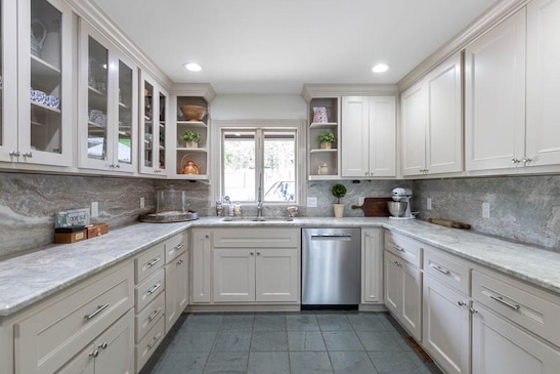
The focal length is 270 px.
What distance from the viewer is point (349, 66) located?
248cm

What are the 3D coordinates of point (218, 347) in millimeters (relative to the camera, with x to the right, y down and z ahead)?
(-500, 1309, 2197)

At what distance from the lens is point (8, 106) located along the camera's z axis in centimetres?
115

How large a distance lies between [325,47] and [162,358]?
9.01ft

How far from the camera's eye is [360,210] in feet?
10.8

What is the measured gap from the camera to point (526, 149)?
1449 mm

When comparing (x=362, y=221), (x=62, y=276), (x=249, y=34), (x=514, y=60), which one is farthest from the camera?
(x=362, y=221)

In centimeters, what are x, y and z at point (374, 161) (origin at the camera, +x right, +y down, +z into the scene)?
(108, -30, 301)

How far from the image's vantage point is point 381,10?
1664 millimetres

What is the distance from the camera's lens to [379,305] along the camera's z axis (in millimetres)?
2815

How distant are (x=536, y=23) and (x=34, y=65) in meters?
2.59

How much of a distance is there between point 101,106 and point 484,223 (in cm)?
300

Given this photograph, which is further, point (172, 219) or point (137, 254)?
point (172, 219)

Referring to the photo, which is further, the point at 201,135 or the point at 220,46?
the point at 201,135

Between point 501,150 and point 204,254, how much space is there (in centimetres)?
260

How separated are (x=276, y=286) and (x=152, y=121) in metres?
2.09

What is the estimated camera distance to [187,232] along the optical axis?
2715 mm

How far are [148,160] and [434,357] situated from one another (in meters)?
2.84

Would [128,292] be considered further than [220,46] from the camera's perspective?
No

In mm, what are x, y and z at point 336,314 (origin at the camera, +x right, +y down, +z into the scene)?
(585, 1312, 2770)

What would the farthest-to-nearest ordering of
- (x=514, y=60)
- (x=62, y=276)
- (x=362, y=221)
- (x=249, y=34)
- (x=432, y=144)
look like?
(x=362, y=221) > (x=432, y=144) > (x=249, y=34) > (x=514, y=60) > (x=62, y=276)

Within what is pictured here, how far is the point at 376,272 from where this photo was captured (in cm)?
279

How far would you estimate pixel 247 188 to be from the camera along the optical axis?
3404mm
